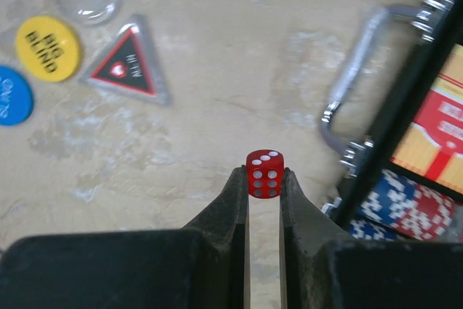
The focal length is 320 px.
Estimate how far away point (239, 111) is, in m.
0.255
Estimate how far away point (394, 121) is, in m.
0.215
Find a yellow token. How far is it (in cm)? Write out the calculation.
Location: (47, 41)
Edges: (23, 23), (73, 73)
Span in the image = √((73 - 23)² + (73 - 23)²) = 71 px
Physical span ≈ 5.2 cm
Distance = focal length × physical span / span in the image = 320 × 5.2 / 71 = 23.4 cm
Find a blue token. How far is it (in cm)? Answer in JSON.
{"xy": [2, 98], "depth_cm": 25.6}
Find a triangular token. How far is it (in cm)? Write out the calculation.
Location: (124, 71)
Edges: (124, 94), (144, 23)
Span in the image = √((144 - 124)² + (94 - 23)²) = 74 px
Physical span ≈ 5.7 cm
Distance = focal length × physical span / span in the image = 320 × 5.7 / 74 = 24.6 cm
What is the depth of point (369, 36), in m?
0.227
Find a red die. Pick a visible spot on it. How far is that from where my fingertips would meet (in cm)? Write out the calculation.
Where the fingertips would meet: pixel (264, 194), depth ≈ 14.8 cm
Red die: pixel (266, 159), depth ≈ 14.6 cm
Ahead = object depth - fingertip depth = 14.6 - 14.8 = -0.2 cm
Right of the fingertips ≈ 0.1 cm
Down from the fingertips ≈ -1.6 cm
Distance = √(ahead² + right² + down²) = √((-0.2)² + 0.1² + (-1.6)²) = 1.6 cm
